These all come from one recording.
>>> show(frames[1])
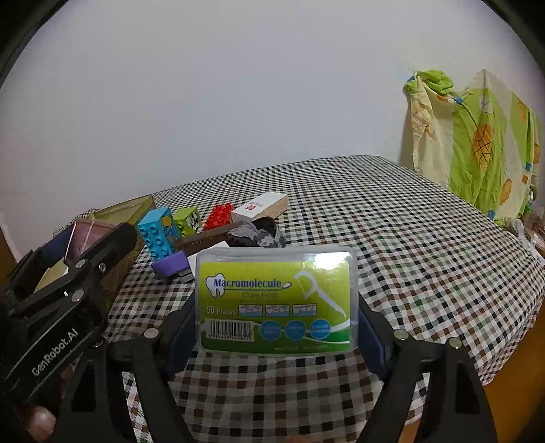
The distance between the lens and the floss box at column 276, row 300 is 8.7 cm.
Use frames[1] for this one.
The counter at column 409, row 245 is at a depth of 19.4 cm.
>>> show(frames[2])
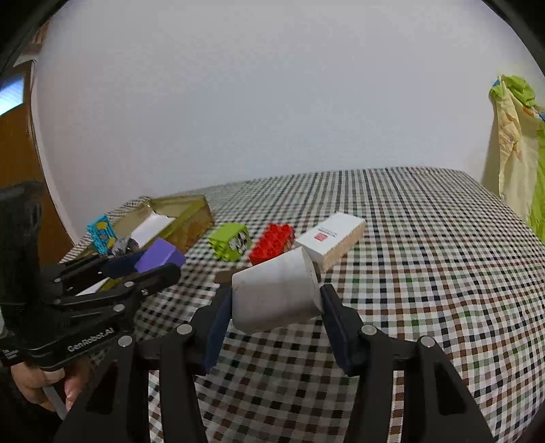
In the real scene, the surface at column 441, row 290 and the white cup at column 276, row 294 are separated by 16.8 cm, point to point.
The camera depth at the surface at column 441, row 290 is 14.9 cm.
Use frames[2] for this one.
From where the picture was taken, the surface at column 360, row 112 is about 35.6 cm away.
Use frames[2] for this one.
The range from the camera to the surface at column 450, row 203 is 26.4 cm.
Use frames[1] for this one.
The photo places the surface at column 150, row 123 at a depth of 39.3 cm.
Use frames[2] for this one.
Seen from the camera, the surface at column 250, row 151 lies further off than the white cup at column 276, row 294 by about 33.5 cm.
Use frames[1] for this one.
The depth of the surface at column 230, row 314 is 8.7 cm.
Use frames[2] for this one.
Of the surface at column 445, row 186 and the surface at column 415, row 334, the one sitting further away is the surface at column 445, row 186.
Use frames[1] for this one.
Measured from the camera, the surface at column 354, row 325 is 8.4 cm away.
